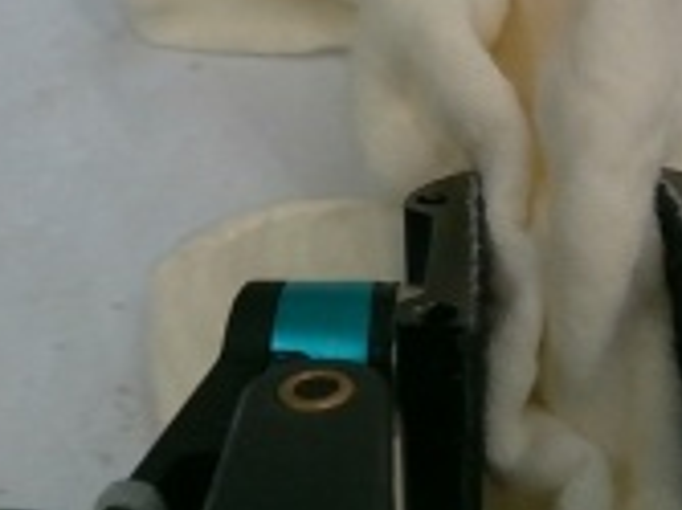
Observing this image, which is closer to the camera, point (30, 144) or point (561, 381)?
point (561, 381)

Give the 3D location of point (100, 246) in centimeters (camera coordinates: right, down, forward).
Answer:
(-3.9, -0.2, 15.5)

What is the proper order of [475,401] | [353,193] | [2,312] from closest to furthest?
[475,401] → [353,193] → [2,312]

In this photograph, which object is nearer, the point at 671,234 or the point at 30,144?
the point at 671,234

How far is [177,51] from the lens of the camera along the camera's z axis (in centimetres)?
17.1

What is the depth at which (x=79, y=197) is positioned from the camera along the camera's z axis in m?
0.161

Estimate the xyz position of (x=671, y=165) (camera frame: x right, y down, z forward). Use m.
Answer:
(0.042, -0.011, 0.108)

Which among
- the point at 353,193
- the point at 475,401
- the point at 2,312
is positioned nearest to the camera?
the point at 475,401

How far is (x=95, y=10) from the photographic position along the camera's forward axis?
0.598ft

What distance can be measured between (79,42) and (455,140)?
0.305ft

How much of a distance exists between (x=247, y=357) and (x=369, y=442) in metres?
0.020

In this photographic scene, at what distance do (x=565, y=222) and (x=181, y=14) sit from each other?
0.103 m

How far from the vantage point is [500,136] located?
0.106m

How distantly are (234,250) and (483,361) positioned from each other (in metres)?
0.056

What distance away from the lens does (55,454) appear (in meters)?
0.140

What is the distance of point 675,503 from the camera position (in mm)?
85

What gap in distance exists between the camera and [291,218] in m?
0.131

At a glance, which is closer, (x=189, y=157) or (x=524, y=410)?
(x=524, y=410)

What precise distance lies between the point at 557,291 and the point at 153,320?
67mm

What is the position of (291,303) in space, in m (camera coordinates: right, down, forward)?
(-0.004, 0.004, 0.083)

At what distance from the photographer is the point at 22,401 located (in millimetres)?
146

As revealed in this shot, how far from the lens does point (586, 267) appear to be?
0.304 feet

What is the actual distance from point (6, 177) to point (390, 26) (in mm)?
84
